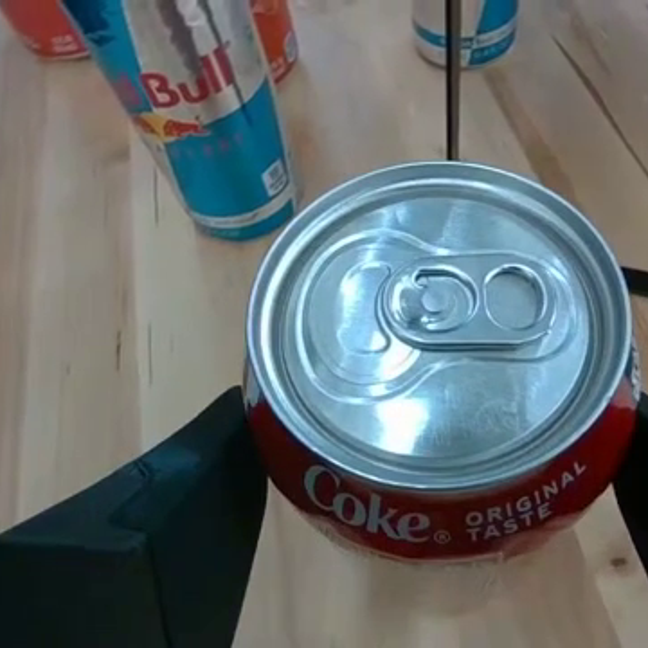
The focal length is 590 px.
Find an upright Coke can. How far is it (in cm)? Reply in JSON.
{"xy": [438, 351], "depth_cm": 8.2}
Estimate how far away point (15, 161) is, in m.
0.287
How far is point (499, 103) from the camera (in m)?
0.278
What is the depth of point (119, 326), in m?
0.231
